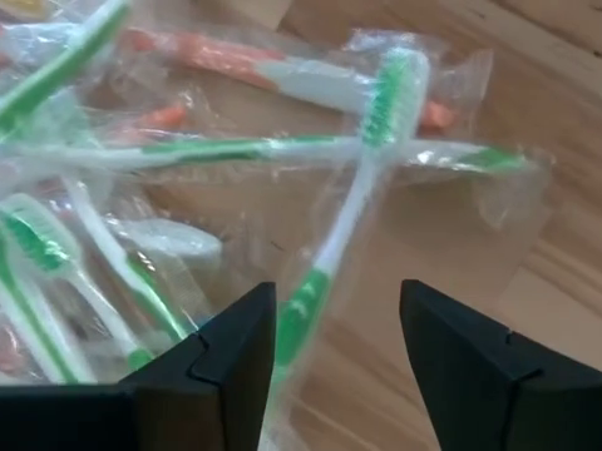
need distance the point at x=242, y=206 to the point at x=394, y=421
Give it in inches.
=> Just about 3.6 in.
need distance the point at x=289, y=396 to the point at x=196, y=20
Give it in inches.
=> Just about 5.6 in.
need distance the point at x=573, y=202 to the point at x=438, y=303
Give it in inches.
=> Just about 3.0 in.
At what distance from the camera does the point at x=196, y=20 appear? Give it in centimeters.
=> Maybe 15.3 cm.
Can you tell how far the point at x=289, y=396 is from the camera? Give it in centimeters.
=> Roughly 14.4 cm.
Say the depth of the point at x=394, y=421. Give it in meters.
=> It's about 0.140 m away.
